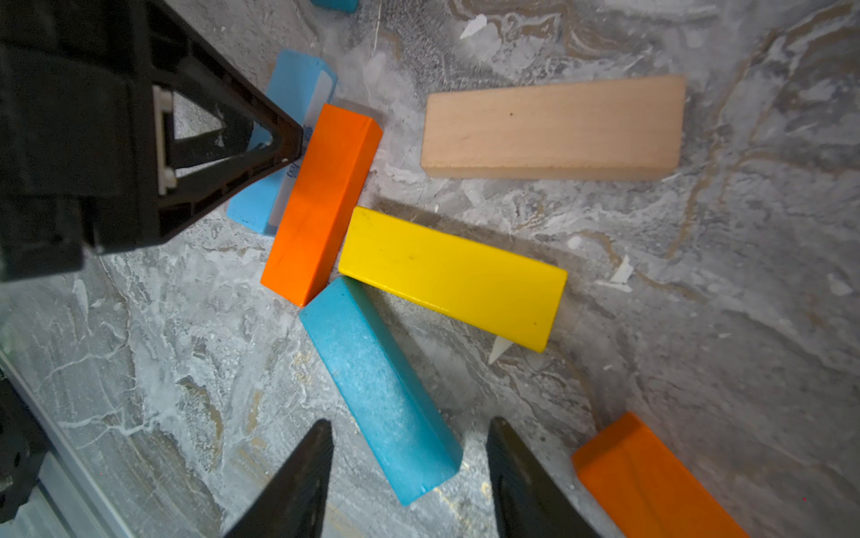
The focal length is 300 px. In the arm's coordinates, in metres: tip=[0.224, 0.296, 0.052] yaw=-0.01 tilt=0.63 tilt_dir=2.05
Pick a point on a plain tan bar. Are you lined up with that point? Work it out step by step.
Plain tan bar: pixel (553, 126)
Where the gripper would land, going straight down: (444, 395)
Offset right in the picture ≈ 0.046 m
Offset up in the picture ≈ 0.100 m
Picture right, in the arm's axes = (cos(yaw), sin(yaw)) = (cos(-0.01), sin(-0.01)) = (1.000, -0.010)
Picture up, in the arm's axes = (-sin(yaw), cos(yaw)) = (0.010, 1.000)
Move = offset right × picture right + offset up × picture up = 0.046 × (1.000, -0.010) + 0.100 × (0.010, 1.000) = (0.047, 0.100) m
Target = tip + move = (0.224, 0.296) + (0.047, 0.100) = (0.271, 0.396) m
Distance to move = √(0.047² + 0.100²) = 0.110 m
Lined up (within 0.02 m)? 0.110 ≥ 0.02, so no
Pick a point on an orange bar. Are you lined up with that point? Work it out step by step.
Orange bar: pixel (320, 200)
Where the gripper would land, going straight down: (444, 395)
Offset right in the picture ≈ -0.056 m
Offset up in the picture ≈ 0.082 m
Picture right, in the arm's axes = (cos(yaw), sin(yaw)) = (cos(-0.01), sin(-0.01)) = (1.000, -0.010)
Picture up, in the arm's axes = (-sin(yaw), cos(yaw)) = (0.010, 1.000)
Move = offset right × picture right + offset up × picture up = -0.056 × (1.000, -0.010) + 0.082 × (0.010, 1.000) = (-0.055, 0.083) m
Target = tip + move = (0.224, 0.296) + (-0.055, 0.083) = (0.169, 0.379) m
Distance to move = √((-0.055)² + 0.083²) = 0.100 m
Lined up (within 0.02 m)? 0.100 ≥ 0.02, so no
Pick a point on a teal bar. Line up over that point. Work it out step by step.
Teal bar: pixel (376, 381)
Where the gripper would land, going straight down: (444, 395)
Offset right in the picture ≈ -0.026 m
Offset up in the picture ≈ 0.007 m
Picture right, in the arm's axes = (cos(yaw), sin(yaw)) = (cos(-0.01), sin(-0.01)) = (1.000, -0.010)
Picture up, in the arm's axes = (-sin(yaw), cos(yaw)) = (0.010, 1.000)
Move = offset right × picture right + offset up × picture up = -0.026 × (1.000, -0.010) + 0.007 × (0.010, 1.000) = (-0.026, 0.007) m
Target = tip + move = (0.224, 0.296) + (-0.026, 0.007) = (0.198, 0.303) m
Distance to move = √((-0.026)² + 0.007²) = 0.027 m
Already lined up (within 0.02 m)? 0.027 ≥ 0.02, so no
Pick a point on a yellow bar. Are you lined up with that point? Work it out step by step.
Yellow bar: pixel (451, 277)
Where the gripper would land, going straight down: (444, 395)
Offset right in the picture ≈ 0.007 m
Offset up in the picture ≈ 0.048 m
Picture right, in the arm's axes = (cos(yaw), sin(yaw)) = (cos(-0.01), sin(-0.01)) = (1.000, -0.010)
Picture up, in the arm's axes = (-sin(yaw), cos(yaw)) = (0.010, 1.000)
Move = offset right × picture right + offset up × picture up = 0.007 × (1.000, -0.010) + 0.048 × (0.010, 1.000) = (0.007, 0.048) m
Target = tip + move = (0.224, 0.296) + (0.007, 0.048) = (0.231, 0.344) m
Distance to move = √(0.007² + 0.048²) = 0.049 m
Lined up (within 0.02 m)? 0.049 ≥ 0.02, so no
